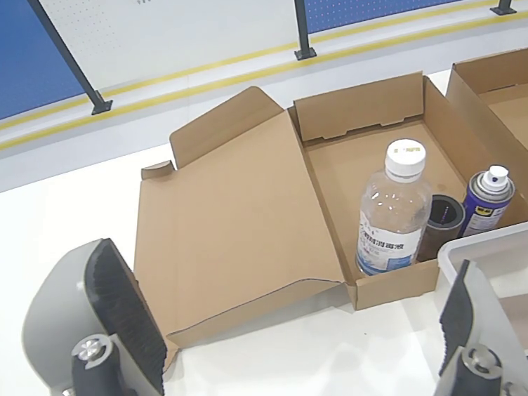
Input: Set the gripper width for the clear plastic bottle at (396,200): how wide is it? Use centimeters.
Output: 5.9
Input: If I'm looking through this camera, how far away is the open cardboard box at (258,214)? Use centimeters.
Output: 42.6
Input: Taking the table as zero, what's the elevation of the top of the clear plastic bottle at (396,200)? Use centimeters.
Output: 18.3
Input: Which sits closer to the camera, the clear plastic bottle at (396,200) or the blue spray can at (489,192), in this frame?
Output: clear plastic bottle
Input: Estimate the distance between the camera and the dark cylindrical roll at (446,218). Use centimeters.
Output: 36.8
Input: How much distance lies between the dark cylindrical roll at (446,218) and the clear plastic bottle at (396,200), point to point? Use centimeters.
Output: 12.0
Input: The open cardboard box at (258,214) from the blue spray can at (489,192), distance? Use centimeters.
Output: 25.8
